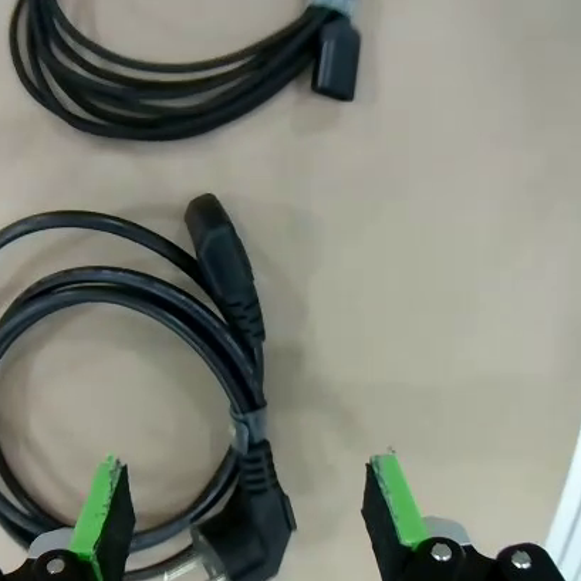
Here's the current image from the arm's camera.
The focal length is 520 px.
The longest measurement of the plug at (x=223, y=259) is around 6.0 cm.
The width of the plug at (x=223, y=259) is 1.8 cm.
